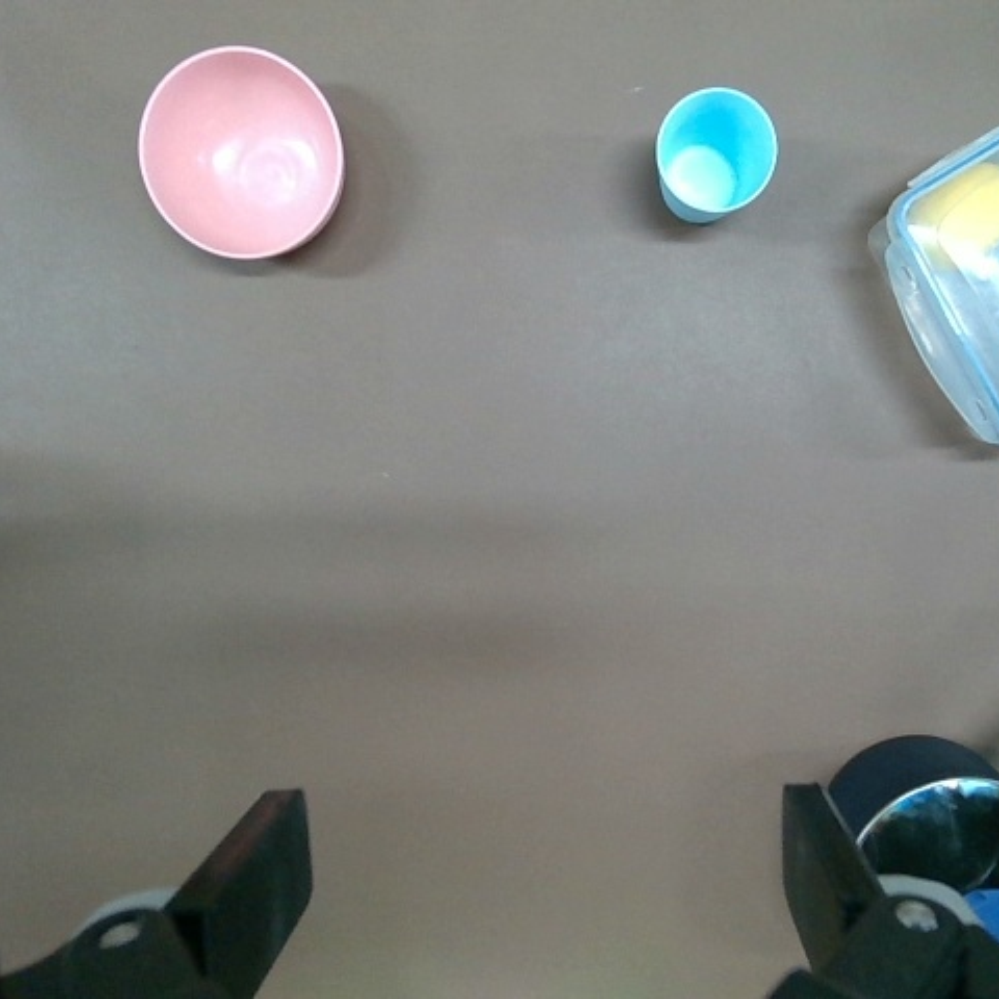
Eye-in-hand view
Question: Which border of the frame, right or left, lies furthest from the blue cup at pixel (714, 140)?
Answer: left

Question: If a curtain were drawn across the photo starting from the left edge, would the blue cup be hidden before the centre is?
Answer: no

